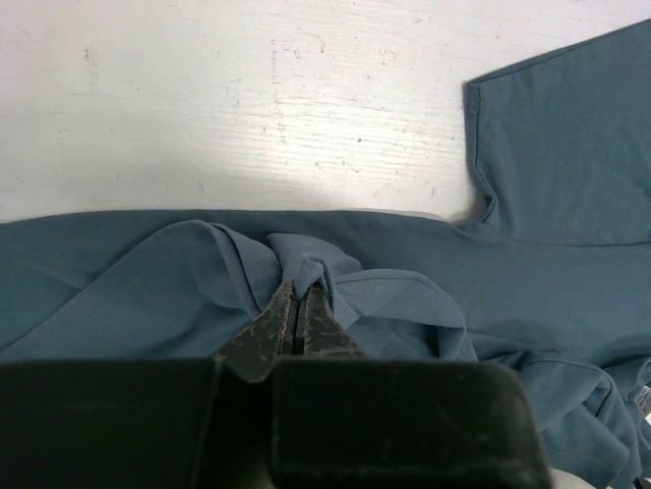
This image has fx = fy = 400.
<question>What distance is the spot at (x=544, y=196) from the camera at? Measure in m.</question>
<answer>Roughly 0.318 m</answer>
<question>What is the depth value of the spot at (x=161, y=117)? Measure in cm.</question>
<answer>Roughly 24.8 cm</answer>
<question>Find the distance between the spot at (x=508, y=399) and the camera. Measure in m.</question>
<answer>Roughly 0.033 m</answer>
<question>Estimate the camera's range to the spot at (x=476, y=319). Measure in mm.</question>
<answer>Roughly 327 mm</answer>
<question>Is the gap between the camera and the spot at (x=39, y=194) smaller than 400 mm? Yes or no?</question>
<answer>Yes</answer>
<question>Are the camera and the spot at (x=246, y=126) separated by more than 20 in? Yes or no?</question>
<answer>No</answer>
